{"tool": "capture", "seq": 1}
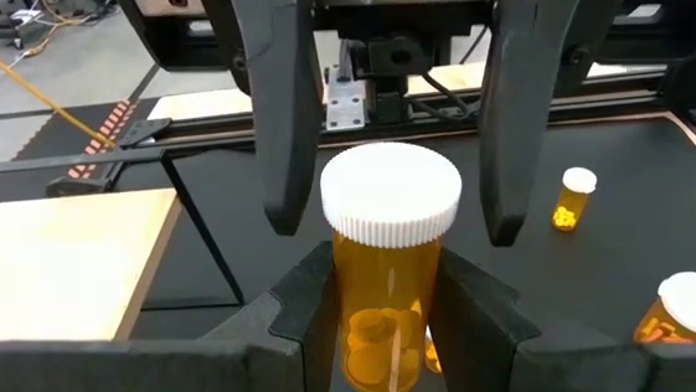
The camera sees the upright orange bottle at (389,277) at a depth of 7.8 cm.
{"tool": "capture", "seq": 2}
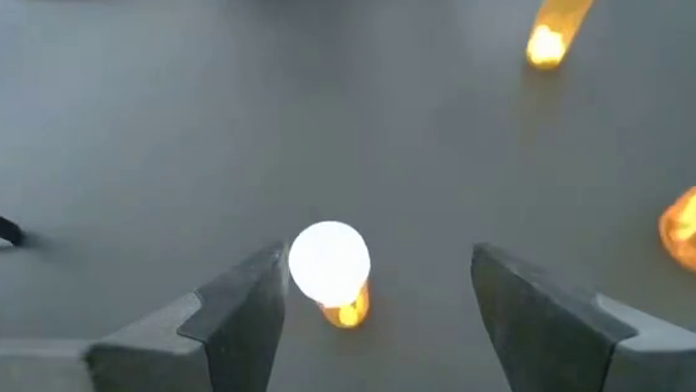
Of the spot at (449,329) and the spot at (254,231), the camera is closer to the spot at (449,329).
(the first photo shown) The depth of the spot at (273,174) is 8.6 cm.
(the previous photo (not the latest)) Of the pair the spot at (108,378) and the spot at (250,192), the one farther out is the spot at (250,192).
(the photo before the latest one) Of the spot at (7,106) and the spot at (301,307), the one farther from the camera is the spot at (7,106).
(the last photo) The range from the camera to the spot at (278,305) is 9.5 cm.
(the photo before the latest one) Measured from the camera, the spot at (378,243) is 7.0 cm away.
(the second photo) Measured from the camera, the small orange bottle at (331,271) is 13.1 cm away.
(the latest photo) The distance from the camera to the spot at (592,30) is 25.8 cm.
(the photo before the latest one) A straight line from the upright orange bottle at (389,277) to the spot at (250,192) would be 42.4 cm long.
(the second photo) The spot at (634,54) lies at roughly 24.5 cm from the camera.
